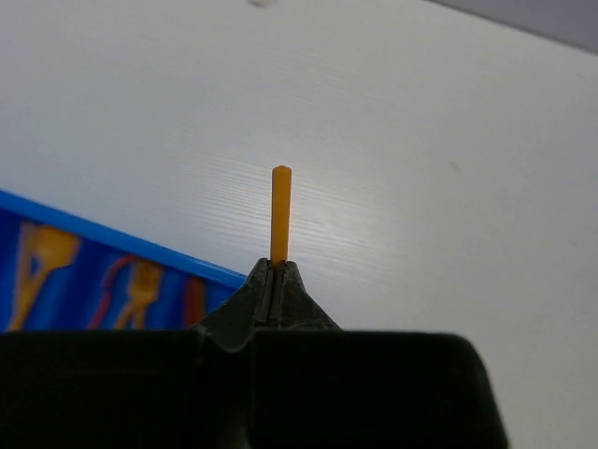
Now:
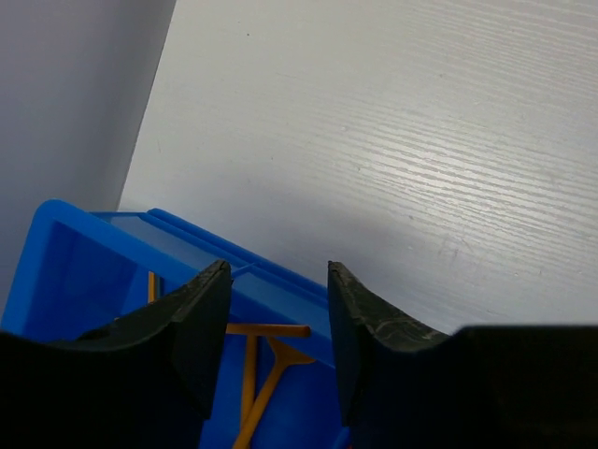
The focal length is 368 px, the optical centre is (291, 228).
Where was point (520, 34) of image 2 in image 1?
[172, 71]
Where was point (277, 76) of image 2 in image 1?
[30, 91]
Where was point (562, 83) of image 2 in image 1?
[195, 97]
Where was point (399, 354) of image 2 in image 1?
on the gripper
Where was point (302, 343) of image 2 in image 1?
moved
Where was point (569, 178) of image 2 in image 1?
[204, 145]
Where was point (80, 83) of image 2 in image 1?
out of view
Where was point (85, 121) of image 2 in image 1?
out of view
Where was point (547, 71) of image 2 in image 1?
[187, 91]
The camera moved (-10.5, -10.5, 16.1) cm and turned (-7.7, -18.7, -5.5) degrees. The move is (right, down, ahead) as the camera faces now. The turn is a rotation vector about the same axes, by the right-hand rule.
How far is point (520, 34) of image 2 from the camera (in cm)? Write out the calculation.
Same point in image 1: (172, 71)
Lens distortion: small
With the camera's turn undone = (172, 71) rotated by (7.7, 18.7, 5.5) degrees = (310, 12)
Shift in x = 310 − 520 = -210 px
Pixels from centre = 310 − 291 = 19 px
Depth = (focal length × move right − pixels from centre × move ahead) / shift = (368 × (-10.5) − 19 × 16.1) / (-210) = (-3864 − 305.9) / (-210) = -4169.9 / (-210) = 19.9 cm
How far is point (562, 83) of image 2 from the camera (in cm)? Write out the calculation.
Same point in image 1: (195, 97)
Lens distortion: small
With the camera's turn undone = (195, 97) rotated by (7.7, 18.7, 5.5) degrees = (331, 39)
Shift in x = 331 − 562 = -231 px
Pixels from centre = 331 − 291 = 40 px
Depth = (focal length × move right − pixels from centre × move ahead) / shift = (368 × (-10.5) − 40 × 16.1) / (-231) = (-3864 − 644) / (-231) = -4508 / (-231) = 19.5 cm
